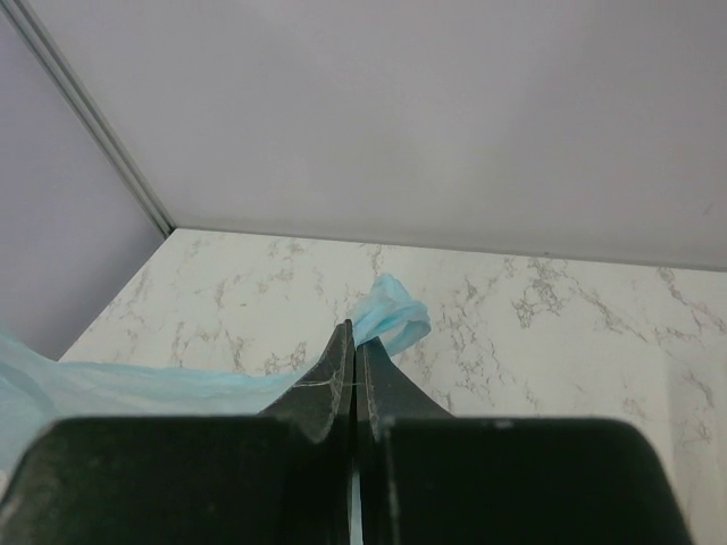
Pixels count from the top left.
Question: Give me the depth of pixel [678, 476].
A: 863 mm
B: 436 mm
Answer: B

Question: From the camera's point of view, is pixel [627, 258] or pixel [584, 150] farther away?
A: pixel [627, 258]
B: pixel [584, 150]
Answer: A

Question: Please report the distance between the lens and pixel [627, 355].
A: 1101 mm
B: 259 mm
C: 534 mm
Answer: C

